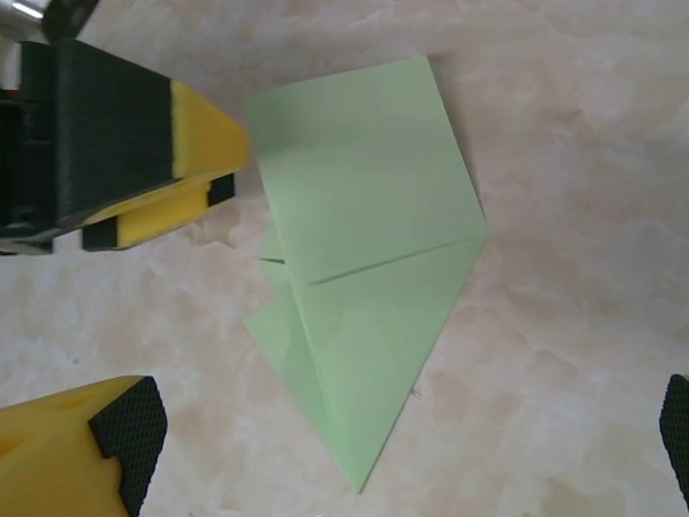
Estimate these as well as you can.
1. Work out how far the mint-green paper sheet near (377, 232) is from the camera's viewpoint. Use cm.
About 24.9 cm.
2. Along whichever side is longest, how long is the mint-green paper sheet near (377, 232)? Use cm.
About 20.0 cm.
